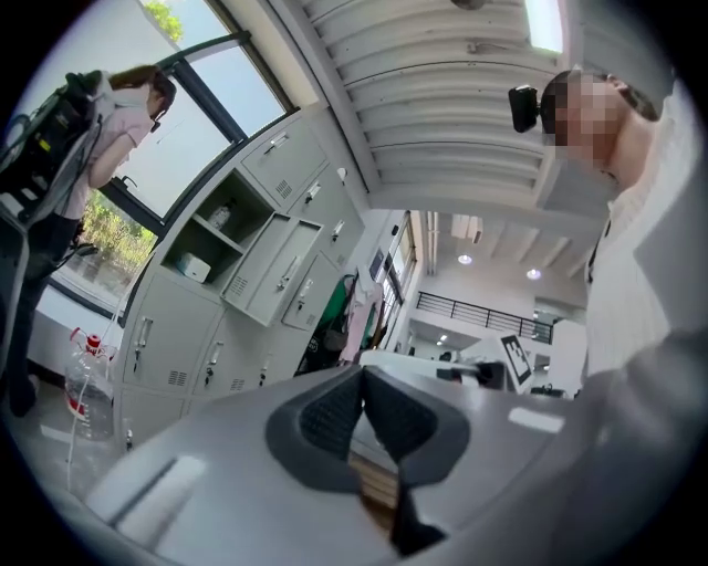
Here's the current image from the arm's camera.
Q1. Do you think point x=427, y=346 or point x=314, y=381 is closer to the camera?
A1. point x=314, y=381

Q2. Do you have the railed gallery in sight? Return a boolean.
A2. True

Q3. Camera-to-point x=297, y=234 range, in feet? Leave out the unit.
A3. 2.0

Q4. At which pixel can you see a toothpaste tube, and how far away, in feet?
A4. Not found.

